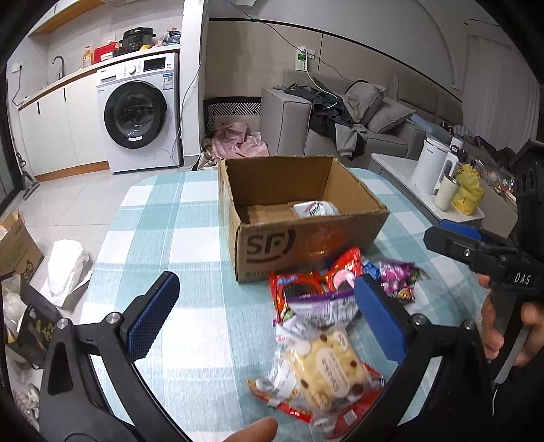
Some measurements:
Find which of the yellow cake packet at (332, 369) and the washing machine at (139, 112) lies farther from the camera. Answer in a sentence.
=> The more distant is the washing machine.
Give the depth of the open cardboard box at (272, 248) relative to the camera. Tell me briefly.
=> About 28 cm.
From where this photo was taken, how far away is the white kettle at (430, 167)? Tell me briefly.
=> About 85 cm from the camera.
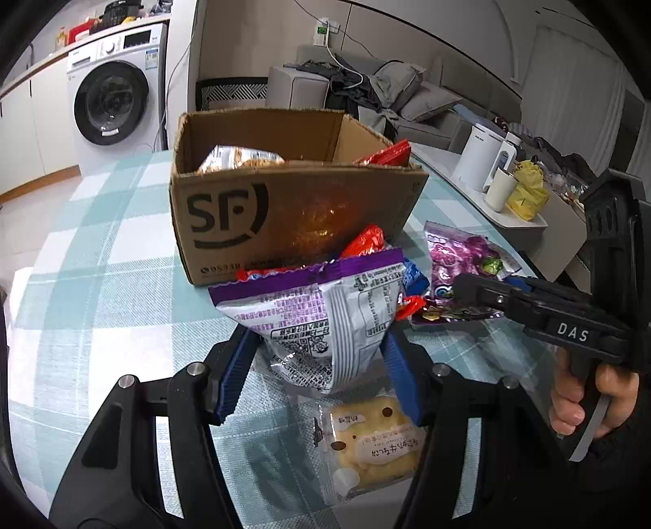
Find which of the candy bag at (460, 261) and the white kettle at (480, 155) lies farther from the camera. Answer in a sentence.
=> The more distant is the white kettle.
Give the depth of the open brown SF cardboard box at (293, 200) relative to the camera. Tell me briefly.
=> About 20 cm.
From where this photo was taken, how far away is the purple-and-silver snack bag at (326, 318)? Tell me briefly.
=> About 10 cm from the camera.
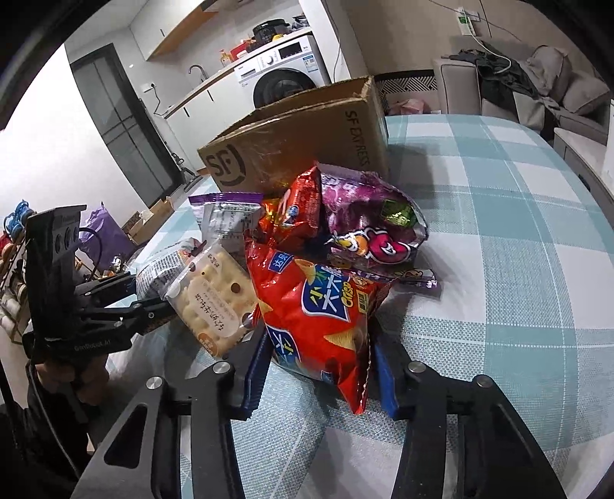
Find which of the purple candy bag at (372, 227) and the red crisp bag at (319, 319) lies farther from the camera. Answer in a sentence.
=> The more distant is the purple candy bag.
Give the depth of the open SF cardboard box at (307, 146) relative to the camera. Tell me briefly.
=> About 21 cm.
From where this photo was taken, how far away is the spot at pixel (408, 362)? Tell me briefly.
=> About 8 cm from the camera.
